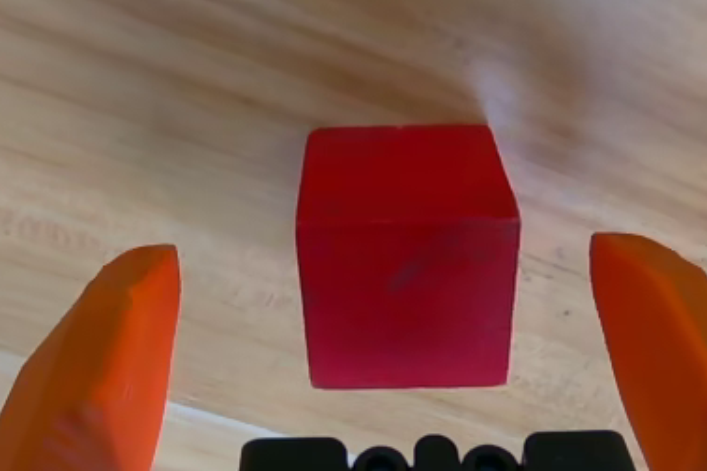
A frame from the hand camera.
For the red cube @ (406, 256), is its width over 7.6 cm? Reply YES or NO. NO
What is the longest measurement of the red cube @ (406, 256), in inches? 2 in
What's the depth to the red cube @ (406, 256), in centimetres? 13 cm
